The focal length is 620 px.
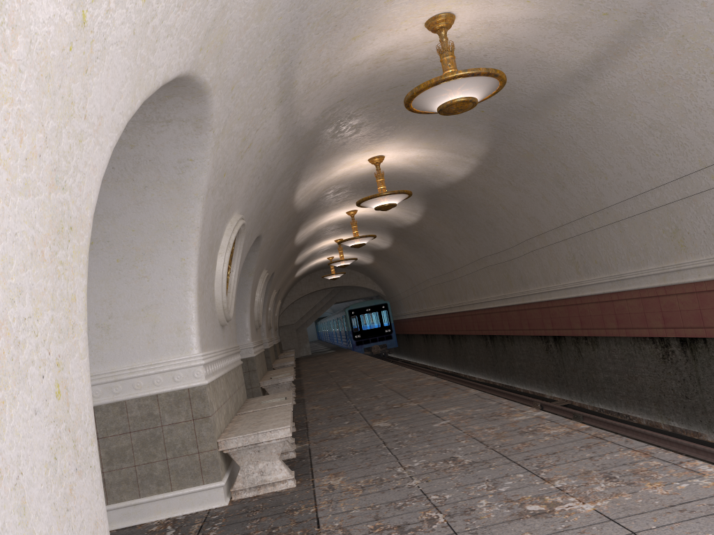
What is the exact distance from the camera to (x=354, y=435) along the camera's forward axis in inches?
272

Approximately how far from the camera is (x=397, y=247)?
66.8 feet

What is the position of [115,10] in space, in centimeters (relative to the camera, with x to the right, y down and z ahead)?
(-90, -96, 230)

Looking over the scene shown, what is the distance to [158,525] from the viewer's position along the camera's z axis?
472cm

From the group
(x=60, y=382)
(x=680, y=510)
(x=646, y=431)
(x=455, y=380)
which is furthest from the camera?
(x=455, y=380)

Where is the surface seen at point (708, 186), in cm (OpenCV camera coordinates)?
(382, -88, 673)

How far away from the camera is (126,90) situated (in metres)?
2.64

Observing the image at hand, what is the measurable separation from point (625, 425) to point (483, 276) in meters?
6.99

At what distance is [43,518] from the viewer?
178cm

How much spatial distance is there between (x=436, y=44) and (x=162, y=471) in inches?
197

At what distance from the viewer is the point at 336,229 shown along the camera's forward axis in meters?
18.1

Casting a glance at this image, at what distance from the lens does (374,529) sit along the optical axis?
3736 millimetres

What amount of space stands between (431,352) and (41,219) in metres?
21.9

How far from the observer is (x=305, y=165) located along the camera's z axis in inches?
354

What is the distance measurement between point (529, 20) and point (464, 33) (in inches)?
26.4

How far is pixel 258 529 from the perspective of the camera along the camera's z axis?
13.7ft

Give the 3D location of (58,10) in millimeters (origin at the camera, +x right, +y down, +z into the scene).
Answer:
(-920, -796, 1909)

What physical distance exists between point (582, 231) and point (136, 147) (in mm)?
7369

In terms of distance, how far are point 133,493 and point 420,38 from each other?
505cm

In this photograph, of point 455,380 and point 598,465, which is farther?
point 455,380

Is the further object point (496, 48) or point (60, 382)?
point (496, 48)

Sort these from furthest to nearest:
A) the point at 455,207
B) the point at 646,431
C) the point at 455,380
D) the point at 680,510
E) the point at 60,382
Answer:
the point at 455,380, the point at 455,207, the point at 646,431, the point at 680,510, the point at 60,382
